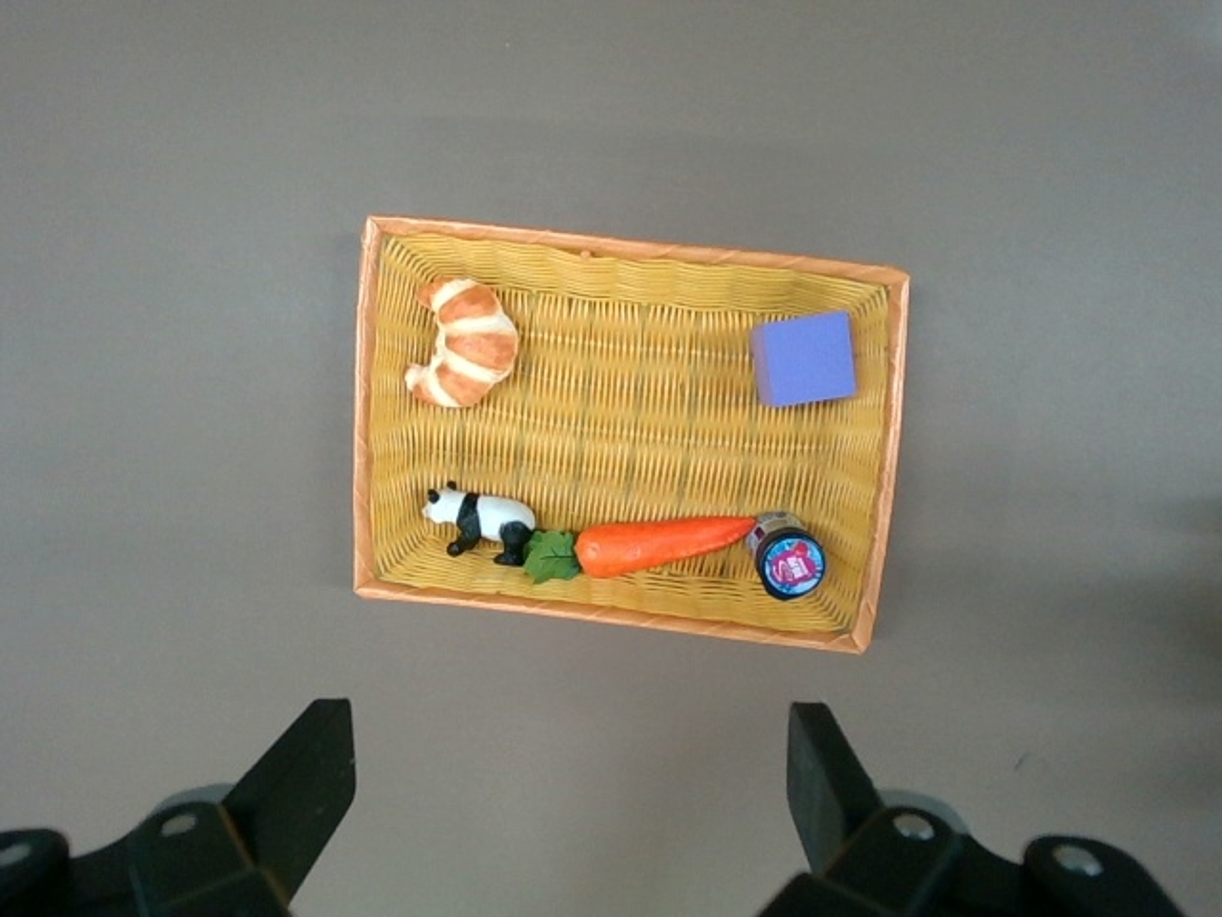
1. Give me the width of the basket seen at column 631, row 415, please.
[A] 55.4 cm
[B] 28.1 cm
B
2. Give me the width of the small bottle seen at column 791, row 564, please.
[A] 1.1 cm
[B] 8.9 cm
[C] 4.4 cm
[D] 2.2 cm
C
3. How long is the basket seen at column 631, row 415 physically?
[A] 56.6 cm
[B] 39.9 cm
B
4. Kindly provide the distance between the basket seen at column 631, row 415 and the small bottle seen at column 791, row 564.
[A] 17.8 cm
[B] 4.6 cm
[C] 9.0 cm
A
